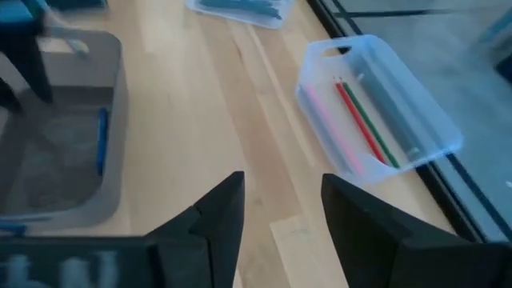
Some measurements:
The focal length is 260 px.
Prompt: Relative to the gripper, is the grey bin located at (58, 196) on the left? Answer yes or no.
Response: Yes.

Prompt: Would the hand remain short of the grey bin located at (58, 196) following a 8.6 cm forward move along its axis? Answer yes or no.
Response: Yes.

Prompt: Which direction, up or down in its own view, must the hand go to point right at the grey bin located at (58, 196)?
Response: Down.

